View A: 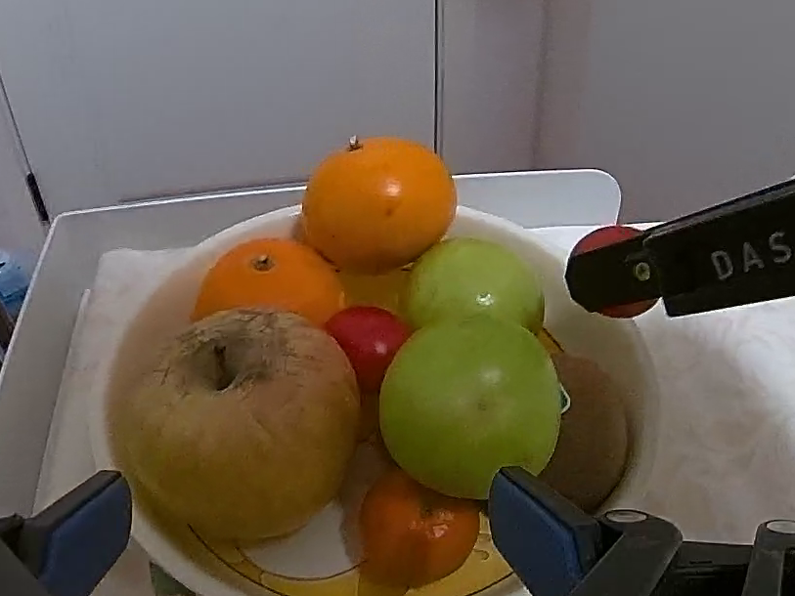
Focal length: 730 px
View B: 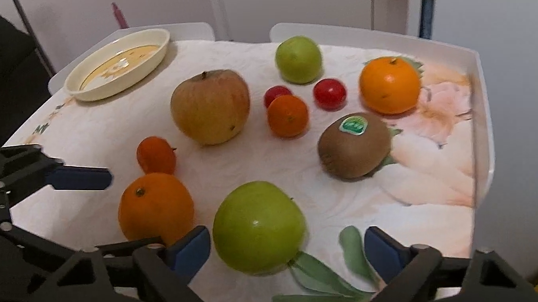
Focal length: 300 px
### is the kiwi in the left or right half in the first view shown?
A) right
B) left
A

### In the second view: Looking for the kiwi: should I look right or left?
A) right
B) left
A

